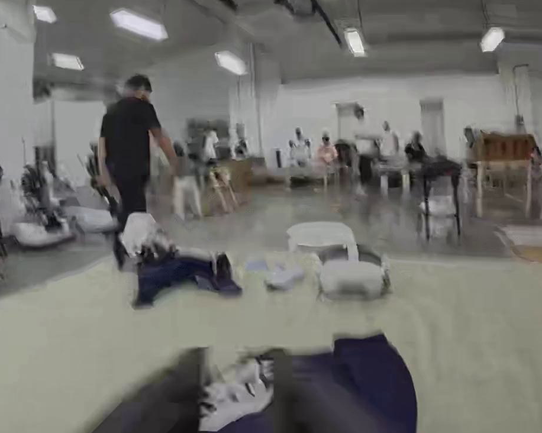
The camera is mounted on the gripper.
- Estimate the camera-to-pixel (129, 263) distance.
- Estimated at 1.14 metres.
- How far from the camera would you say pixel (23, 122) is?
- About 3.41 metres from the camera.
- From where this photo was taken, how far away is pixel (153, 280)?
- Somewhere near 0.89 metres.
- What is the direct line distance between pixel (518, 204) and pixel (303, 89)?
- The distance is about 5.41 metres.
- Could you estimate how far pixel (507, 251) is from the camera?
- About 2.45 metres from the camera.
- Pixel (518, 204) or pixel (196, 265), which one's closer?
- Pixel (196, 265), it seems.
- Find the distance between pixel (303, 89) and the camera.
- Roughly 7.71 metres.
